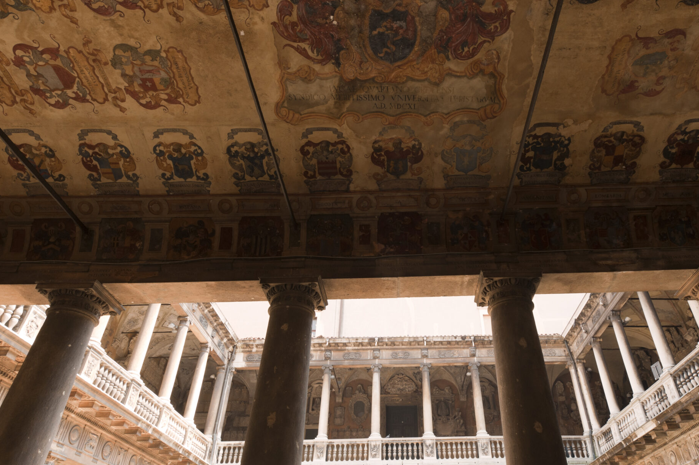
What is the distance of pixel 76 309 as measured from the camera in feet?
18.7

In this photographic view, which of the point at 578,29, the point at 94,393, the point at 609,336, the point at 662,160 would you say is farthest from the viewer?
the point at 609,336

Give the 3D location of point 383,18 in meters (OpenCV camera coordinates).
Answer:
(0.32, -1.95, 4.51)

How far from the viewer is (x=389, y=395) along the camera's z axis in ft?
64.8

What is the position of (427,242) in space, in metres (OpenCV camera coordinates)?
(0.94, 0.12, 5.71)

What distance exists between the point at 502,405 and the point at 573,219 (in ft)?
7.95

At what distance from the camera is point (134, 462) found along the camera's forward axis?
38.6ft

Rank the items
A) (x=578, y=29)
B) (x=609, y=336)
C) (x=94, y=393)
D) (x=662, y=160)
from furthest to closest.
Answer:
(x=609, y=336), (x=94, y=393), (x=662, y=160), (x=578, y=29)

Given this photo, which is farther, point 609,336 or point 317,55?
point 609,336

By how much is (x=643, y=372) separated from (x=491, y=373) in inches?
222

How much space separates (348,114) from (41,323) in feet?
23.9

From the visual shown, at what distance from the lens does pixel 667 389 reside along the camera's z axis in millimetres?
10328

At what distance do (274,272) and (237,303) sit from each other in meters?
15.4

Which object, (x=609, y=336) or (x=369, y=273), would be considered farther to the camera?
(x=609, y=336)

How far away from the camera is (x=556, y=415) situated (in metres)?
4.36

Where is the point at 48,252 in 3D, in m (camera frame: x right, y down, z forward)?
(-3.54, 0.25, 6.18)

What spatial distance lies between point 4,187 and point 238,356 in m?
12.3

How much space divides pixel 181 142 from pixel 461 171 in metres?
3.20

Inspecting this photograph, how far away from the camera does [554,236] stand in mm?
5537

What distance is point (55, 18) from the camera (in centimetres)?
476

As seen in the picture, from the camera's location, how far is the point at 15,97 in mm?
5426

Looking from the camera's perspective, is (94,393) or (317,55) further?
(94,393)

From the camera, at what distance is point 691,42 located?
14.3 ft
